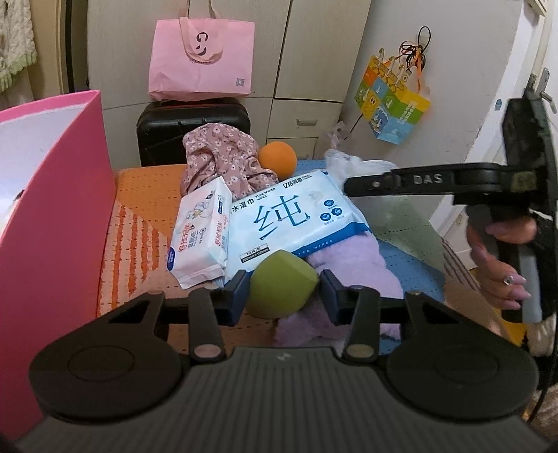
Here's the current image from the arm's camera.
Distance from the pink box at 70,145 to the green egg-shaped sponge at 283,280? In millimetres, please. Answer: 159
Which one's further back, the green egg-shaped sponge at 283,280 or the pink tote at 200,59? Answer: pink tote
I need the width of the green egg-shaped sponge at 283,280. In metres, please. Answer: 0.037
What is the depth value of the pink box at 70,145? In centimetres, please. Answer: 11.7
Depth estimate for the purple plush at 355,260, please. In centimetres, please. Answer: 18.3
